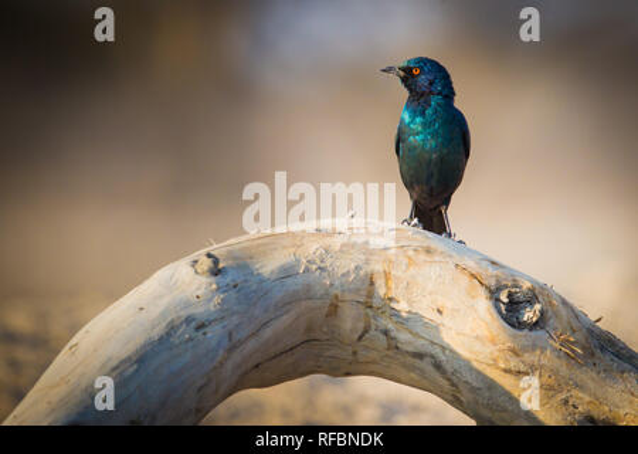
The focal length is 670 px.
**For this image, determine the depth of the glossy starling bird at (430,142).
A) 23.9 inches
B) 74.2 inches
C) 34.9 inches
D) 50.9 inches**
A) 23.9 inches

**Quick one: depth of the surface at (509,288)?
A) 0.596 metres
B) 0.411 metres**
B) 0.411 metres

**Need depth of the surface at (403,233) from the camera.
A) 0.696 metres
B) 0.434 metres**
B) 0.434 metres

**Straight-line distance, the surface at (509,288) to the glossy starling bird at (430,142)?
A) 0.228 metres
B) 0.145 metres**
A) 0.228 metres

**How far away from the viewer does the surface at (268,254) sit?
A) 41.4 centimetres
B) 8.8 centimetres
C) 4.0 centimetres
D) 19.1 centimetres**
A) 41.4 centimetres

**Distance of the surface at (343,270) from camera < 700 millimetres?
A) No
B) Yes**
B) Yes

